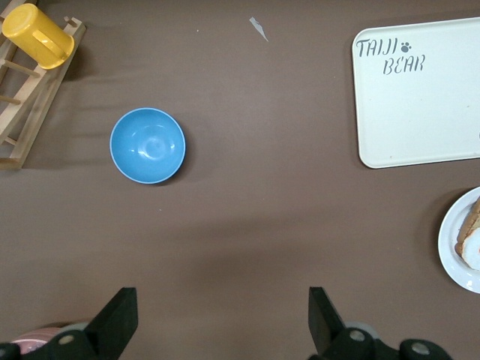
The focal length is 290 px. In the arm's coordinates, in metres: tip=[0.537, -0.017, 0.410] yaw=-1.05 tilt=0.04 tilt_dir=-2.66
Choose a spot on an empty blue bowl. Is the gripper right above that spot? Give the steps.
Empty blue bowl: at (148, 145)
Spot straight below the gripper: (237, 188)
Offset right in the image ≈ -0.170 m
Offset up in the image ≈ 0.088 m
Image right, in the arm's axes = (cos(yaw), sin(yaw)) = (cos(-1.05), sin(-1.05)) = (0.498, -0.867)
Image up, in the arm's axes = (-sin(yaw), cos(yaw)) = (0.867, 0.498)
Move = offset right × image right + offset up × image up = -0.170 × (0.498, -0.867) + 0.088 × (0.867, 0.498) = (-0.008, 0.191) m
Goal = tip + move = (0.537, -0.017) + (-0.008, 0.191) = (0.529, 0.174) m
Distance to move = √((-0.008)² + 0.191²) = 0.191 m
Lined up (within 0.02 m)? 0.191 ≥ 0.02, so no
